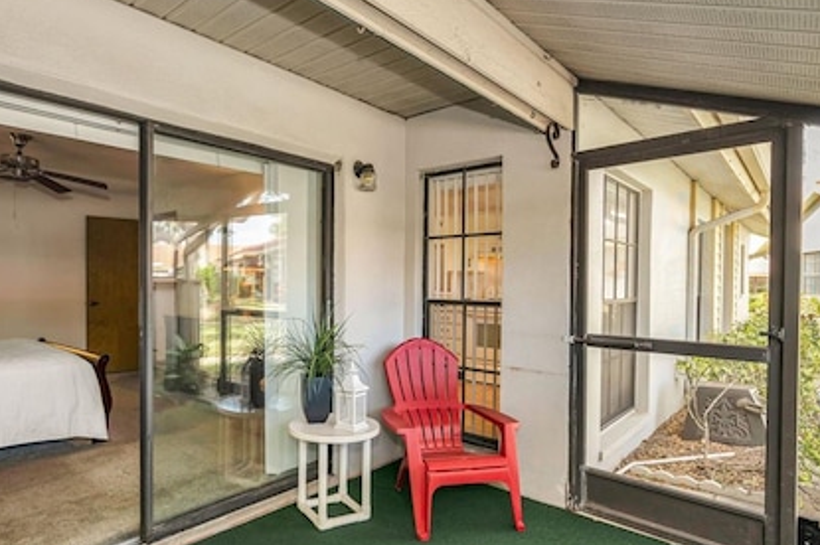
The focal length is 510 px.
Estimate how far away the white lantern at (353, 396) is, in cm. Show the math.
Opposite edges: (353, 360), (349, 430)
Actual span ≈ 39.8 cm
Span in the image = √((353 - 349)² + (430 - 360)²) = 70 px
Distance = focal length × actual span / span in the image = 510 × 39.8 / 70 = 290.0 cm
